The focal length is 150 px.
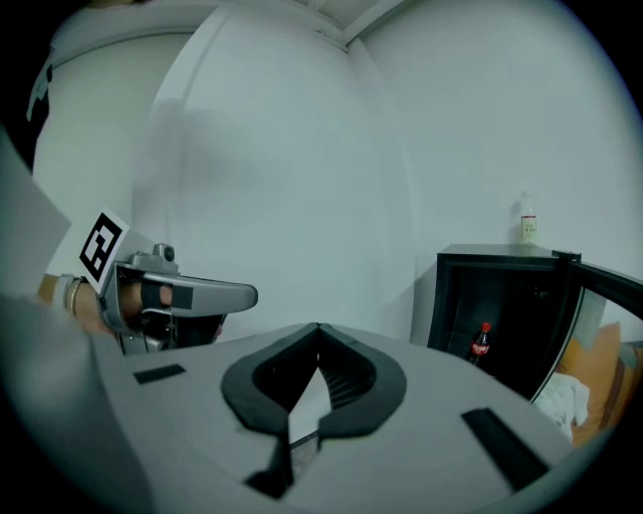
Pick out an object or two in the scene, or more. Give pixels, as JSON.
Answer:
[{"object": "fridge", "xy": [502, 301]}, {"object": "cola bottle", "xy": [482, 341]}]

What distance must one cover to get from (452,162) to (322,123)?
2.063 feet

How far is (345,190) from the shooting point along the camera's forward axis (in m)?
0.63

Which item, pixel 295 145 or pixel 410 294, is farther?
pixel 410 294

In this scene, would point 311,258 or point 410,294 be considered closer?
point 311,258

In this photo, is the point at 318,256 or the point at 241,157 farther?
the point at 318,256

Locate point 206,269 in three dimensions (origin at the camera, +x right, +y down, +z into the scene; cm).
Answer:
(-30.5, 4.1, 34.2)

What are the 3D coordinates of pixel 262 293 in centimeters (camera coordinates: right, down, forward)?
(-17.9, 12.0, 43.2)

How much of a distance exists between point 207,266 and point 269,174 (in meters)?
0.33

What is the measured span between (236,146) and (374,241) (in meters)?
0.70

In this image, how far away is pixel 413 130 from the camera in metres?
0.61

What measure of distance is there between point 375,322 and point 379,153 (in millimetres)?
982

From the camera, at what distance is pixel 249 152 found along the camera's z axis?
0.39 m

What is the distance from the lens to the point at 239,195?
1.263 ft

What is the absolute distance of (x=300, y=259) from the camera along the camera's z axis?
1.665 ft

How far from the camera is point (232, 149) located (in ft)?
1.18

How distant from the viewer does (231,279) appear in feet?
1.25

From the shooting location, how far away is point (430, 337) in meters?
0.40
